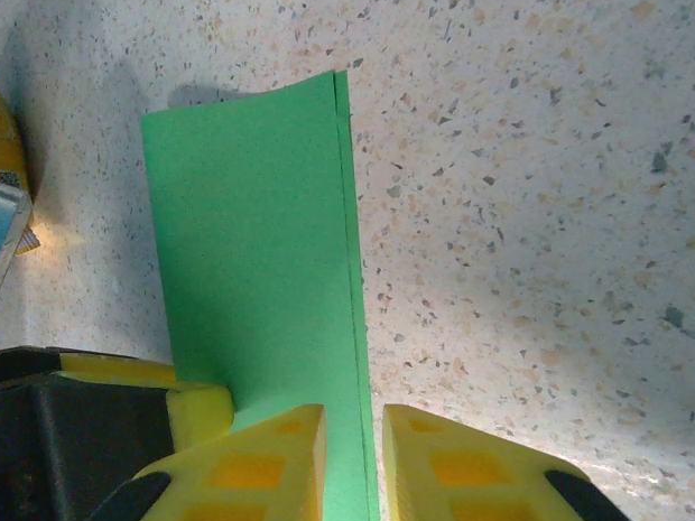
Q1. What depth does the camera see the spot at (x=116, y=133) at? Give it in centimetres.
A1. roughly 22.2 cm

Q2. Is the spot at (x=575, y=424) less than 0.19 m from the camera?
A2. yes

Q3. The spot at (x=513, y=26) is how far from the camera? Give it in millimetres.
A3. roughly 100 mm

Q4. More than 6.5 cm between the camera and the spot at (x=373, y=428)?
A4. yes

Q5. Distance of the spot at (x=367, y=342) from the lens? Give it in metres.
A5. roughly 0.139 m

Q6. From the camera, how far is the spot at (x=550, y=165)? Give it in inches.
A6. roughly 3.9 in

